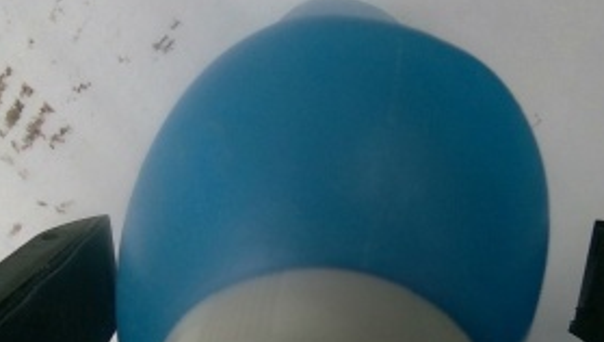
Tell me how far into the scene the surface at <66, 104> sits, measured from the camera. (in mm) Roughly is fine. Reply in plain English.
Around 215 mm.
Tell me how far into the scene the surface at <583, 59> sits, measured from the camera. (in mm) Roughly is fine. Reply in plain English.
Around 198 mm.
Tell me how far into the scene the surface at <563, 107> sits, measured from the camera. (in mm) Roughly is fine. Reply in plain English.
Around 204 mm.
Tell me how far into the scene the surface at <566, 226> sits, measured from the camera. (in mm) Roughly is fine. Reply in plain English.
Around 222 mm.
